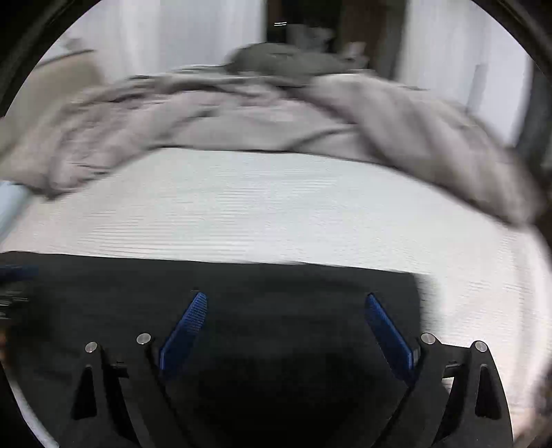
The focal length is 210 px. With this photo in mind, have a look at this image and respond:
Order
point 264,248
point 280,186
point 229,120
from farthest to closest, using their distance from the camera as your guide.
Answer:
1. point 229,120
2. point 280,186
3. point 264,248

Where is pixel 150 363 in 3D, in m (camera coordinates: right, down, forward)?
(-0.048, 0.048, 0.056)

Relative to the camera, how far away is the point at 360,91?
1.207 feet

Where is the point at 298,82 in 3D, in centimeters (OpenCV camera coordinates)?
(4.7, -38.4, 44.1)

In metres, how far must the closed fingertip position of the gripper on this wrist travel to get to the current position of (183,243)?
0.182

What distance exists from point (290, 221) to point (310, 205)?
0.046 metres

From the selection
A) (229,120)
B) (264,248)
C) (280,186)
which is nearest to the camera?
(264,248)

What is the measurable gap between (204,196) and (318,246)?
0.662 feet

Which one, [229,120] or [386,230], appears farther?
[229,120]

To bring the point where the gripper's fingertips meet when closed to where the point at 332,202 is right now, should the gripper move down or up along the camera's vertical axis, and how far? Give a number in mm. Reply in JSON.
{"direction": "up", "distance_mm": 84}

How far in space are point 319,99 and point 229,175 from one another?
0.293 m

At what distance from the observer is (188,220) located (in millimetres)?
288

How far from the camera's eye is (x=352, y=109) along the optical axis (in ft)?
1.291

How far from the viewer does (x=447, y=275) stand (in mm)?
204

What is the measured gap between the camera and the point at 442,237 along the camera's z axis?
0.255m

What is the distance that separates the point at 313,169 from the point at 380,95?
9.22 inches

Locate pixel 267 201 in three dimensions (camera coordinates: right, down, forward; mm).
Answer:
(-19, -48, 316)

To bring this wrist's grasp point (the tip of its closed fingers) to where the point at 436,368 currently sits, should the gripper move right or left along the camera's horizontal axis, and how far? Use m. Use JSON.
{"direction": "right", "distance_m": 0.055}

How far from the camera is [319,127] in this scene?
0.414m

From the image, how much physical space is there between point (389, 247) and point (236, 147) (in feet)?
1.258

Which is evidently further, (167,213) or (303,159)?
(303,159)

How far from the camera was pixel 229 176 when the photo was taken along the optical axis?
0.370 metres

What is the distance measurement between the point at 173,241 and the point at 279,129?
328 mm

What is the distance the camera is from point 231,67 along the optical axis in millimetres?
528

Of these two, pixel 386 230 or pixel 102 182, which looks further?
pixel 102 182

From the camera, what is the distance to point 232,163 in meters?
0.409

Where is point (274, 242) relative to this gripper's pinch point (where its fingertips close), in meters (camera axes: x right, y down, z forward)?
(-0.007, -0.026, 0.131)
